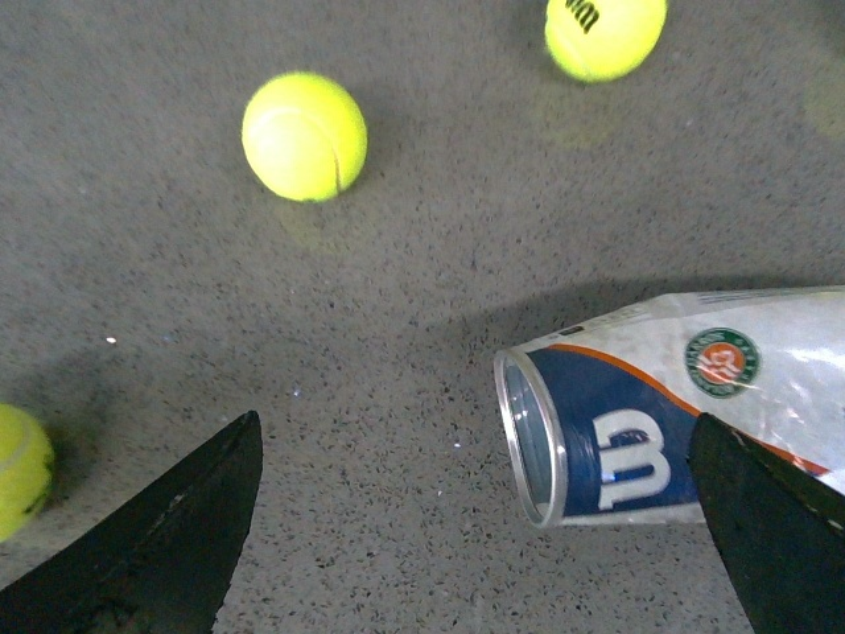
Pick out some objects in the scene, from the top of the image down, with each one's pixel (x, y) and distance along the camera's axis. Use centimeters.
1. yellow tennis ball: [594, 40], 29.9 cm
2. yellow tennis ball: [304, 135], 27.4 cm
3. white and blue paper cup: [600, 415], 19.1 cm

